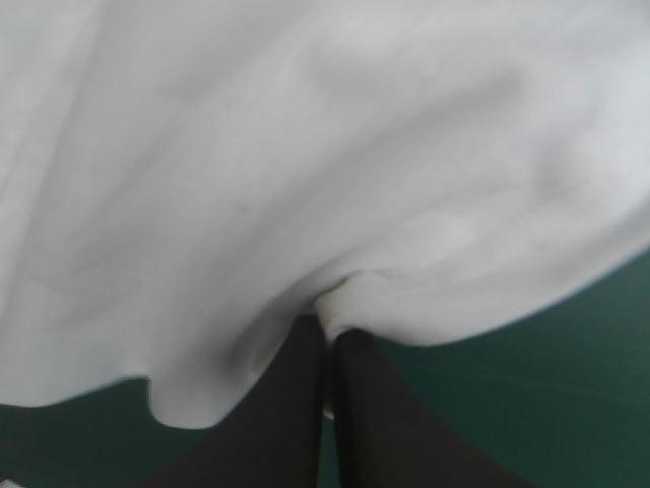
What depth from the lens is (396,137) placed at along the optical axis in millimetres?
104

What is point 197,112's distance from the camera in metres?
0.105

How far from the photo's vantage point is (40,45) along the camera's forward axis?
10.4cm

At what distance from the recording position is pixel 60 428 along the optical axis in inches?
6.66

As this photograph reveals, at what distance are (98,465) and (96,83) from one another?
135 millimetres

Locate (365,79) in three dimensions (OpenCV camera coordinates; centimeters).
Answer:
(0.8, -2.8, 9.9)

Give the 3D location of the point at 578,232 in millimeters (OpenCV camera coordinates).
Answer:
(53, 2, 105)

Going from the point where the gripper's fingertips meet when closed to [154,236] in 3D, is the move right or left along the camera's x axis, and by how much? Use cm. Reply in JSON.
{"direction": "left", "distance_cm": 4.0}

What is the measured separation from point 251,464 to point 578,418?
0.326 ft

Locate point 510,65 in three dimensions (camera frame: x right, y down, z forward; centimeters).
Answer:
(3.5, -3.0, 9.6)

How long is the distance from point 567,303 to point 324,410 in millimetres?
59

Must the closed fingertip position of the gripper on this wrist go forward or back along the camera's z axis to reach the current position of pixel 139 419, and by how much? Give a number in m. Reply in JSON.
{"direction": "forward", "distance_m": 0.036}

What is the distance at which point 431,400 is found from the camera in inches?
5.27

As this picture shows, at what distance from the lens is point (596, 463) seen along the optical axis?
134 millimetres

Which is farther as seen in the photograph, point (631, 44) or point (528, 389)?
point (528, 389)

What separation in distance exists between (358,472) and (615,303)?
0.259ft

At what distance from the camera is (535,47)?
94 millimetres

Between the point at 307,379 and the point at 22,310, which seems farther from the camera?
the point at 22,310

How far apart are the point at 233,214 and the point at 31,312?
54 millimetres

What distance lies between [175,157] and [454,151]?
5.9cm

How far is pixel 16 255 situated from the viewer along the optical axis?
0.380 ft

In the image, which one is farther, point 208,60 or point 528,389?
point 528,389

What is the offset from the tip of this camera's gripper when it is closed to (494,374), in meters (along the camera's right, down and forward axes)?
(0.041, 0.006, 0.004)

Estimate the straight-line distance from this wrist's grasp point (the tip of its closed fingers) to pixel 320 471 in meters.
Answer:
0.056

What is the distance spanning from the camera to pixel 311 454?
0.068m
